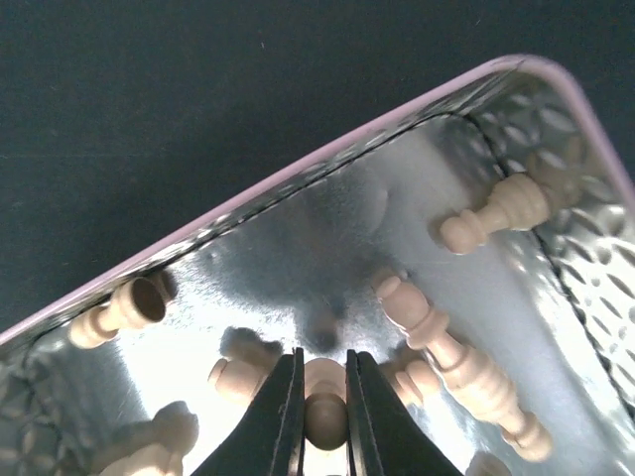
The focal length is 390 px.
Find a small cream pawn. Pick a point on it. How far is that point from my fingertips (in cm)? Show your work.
Where the fingertips would meet: pixel (324, 374), depth ≈ 9.6 cm
Small cream pawn: pixel (517, 205), depth ≈ 10.5 cm
Ahead = object depth - fingertip depth = 10.5 - 9.6 = 0.9 cm
Right of the fingertips ≈ 5.3 cm
Down from the fingertips ≈ -4.2 cm
Total distance = √(ahead² + right² + down²) = √(0.9² + 5.3² + (-4.2)²) = 6.8 cm
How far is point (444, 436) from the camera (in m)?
0.127
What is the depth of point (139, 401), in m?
0.129
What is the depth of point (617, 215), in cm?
8.0
